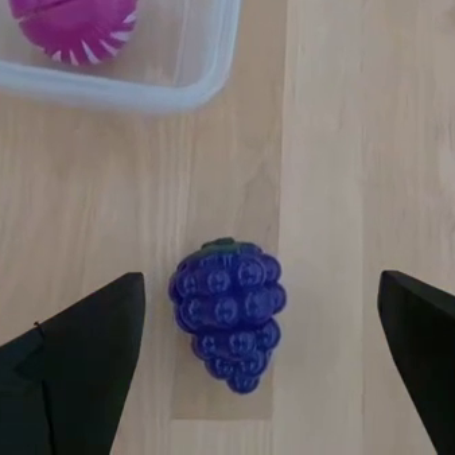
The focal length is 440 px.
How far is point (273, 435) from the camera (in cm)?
20.4
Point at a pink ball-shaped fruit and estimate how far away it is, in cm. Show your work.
Location: (72, 4)
Edge pixels: (14, 17), (136, 17)
Apparent size = 136 - 14 = 122 px
Real size ≈ 5.2 cm
Distance from the camera = focal length · real size / apparent size = 440 · 5.2 / 122 = 18.8 cm
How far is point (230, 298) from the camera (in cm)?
16.9
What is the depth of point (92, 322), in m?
0.08
